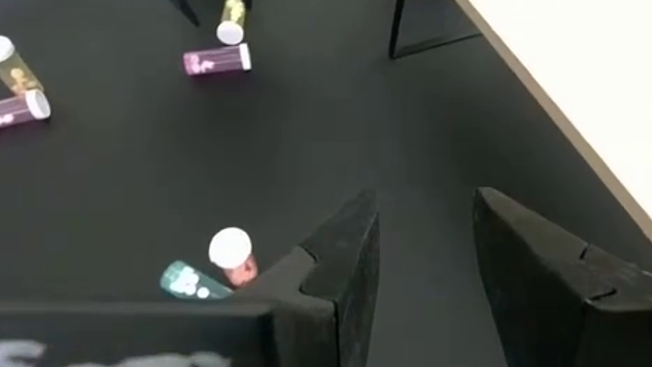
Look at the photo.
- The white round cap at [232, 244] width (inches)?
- 1.1in.
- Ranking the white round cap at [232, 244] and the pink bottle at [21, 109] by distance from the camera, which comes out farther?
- The pink bottle.
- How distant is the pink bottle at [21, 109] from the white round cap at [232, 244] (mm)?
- 265mm.
